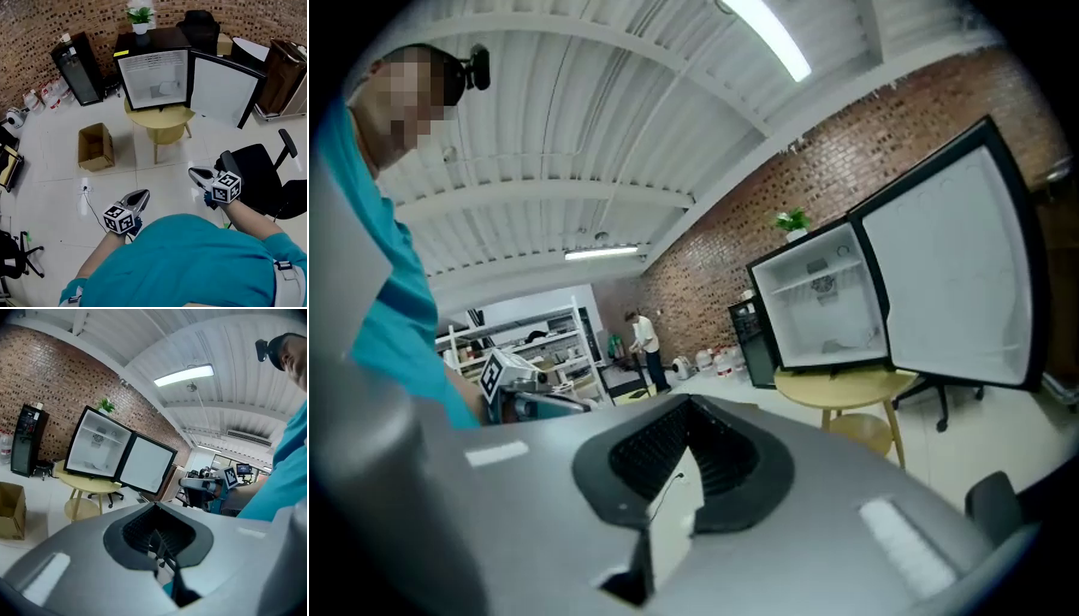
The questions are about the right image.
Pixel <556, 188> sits 159 centimeters from the camera.
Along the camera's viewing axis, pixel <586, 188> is 180 centimeters out.
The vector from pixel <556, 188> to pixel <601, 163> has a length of 61 centimeters.
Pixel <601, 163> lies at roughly 165 centimeters from the camera.
